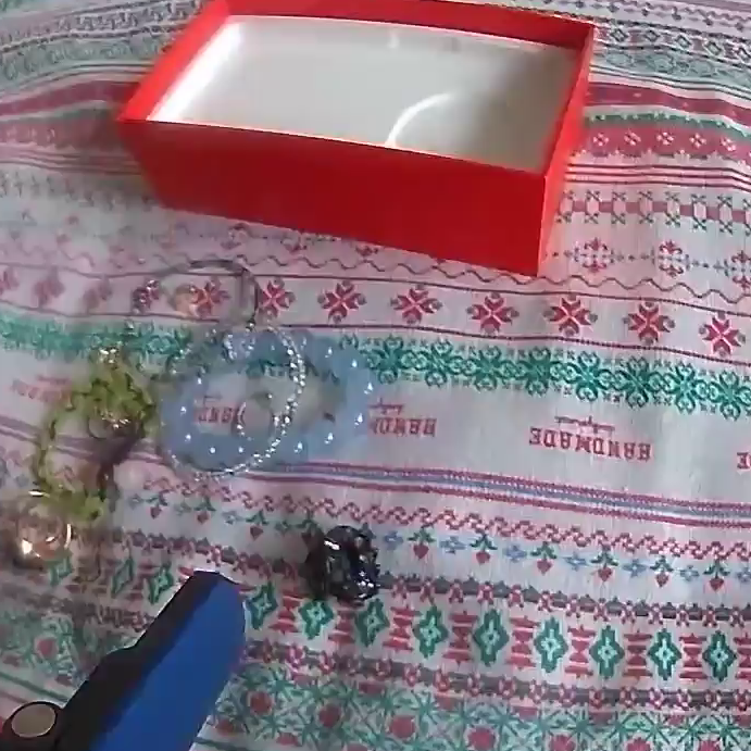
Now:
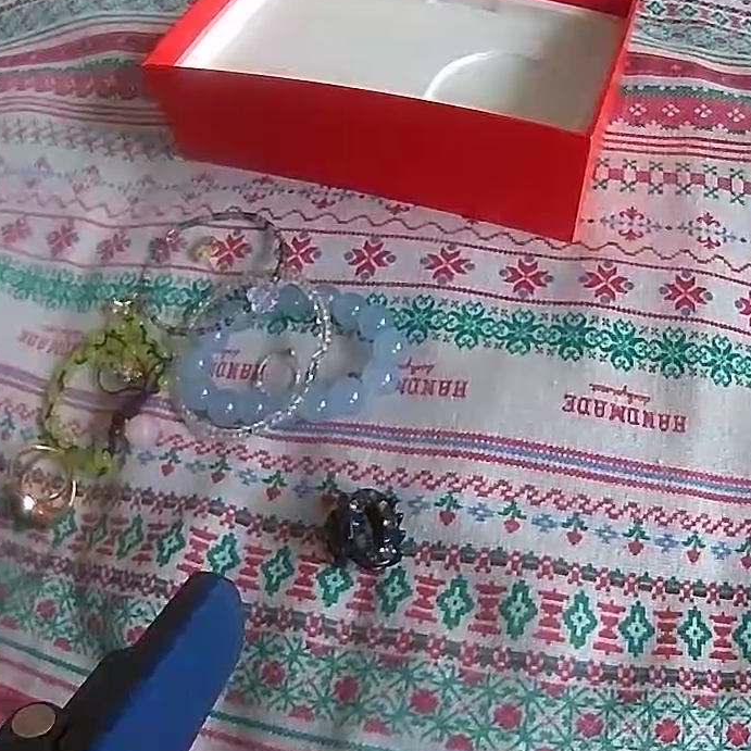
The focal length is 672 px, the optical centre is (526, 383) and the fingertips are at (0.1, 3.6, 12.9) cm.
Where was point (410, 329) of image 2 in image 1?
[381, 370]
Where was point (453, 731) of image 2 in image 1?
out of view
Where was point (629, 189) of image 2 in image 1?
[593, 221]
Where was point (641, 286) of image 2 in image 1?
[605, 317]
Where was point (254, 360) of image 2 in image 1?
[234, 404]
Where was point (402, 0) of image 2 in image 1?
[365, 44]
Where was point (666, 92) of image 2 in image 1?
[628, 121]
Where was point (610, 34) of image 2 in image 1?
[566, 69]
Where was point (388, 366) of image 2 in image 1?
[360, 407]
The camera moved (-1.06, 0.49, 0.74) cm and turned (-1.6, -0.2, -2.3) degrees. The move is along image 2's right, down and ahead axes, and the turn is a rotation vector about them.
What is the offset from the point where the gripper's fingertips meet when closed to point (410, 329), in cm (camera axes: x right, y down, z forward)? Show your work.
In image 1: (381, 370)
Lens distortion: small
Corrected for the turn = (381, 370) rotated by (1.6, 0.2, 2.3) degrees = (384, 345)
Disparity in x = 384 - 410 = -26 px
Pixels from centre = 384 - 526 = -142 px
Depth = (focal length * move right - pixels from centre * move ahead) / disparity = (672 * (-1.06) - (-142) * 0.74) / (-26) = (-712.32 - (-105.08)) / (-26) = -607.24 / (-26) = 23.4 cm
Right of the camera = (x - centre x) * depth / focal length = (410 - 526) * 23.4 / 672 = -4.0 cm
Down from the camera = (y - centre y) * depth / focal length = (329 - 383) * 23.4 / 672 = -1.9 cm
From the fingertips = (right, down, depth) - fingertips = (-4.0, -1.9, 23.4) - (0.1, 3.6, 12.9) = (-4.1, -5.5, 10.5) cm
Would closing now pinch that exact spot? no
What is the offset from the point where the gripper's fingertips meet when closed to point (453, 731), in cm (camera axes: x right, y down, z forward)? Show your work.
In image 1: out of view, so can't triangulate
Estimated depth ≈ 16.0 cm
Right of the camera ≈ -1.9 cm
Down from the camera ≈ 9.2 cm
From the fingertips = (right, down, depth) - fingertips = (-1.9, 9.2, 16.0) - (0.1, 3.6, 12.9) = (-2.0, 5.6, 3.1) cm
Would closing now pinch that exact spot? no
